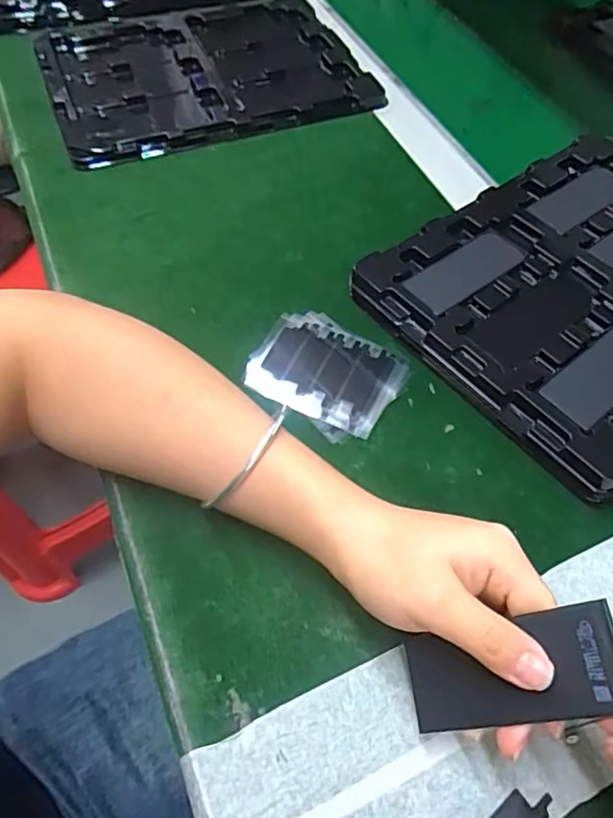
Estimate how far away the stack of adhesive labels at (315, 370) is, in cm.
37.2
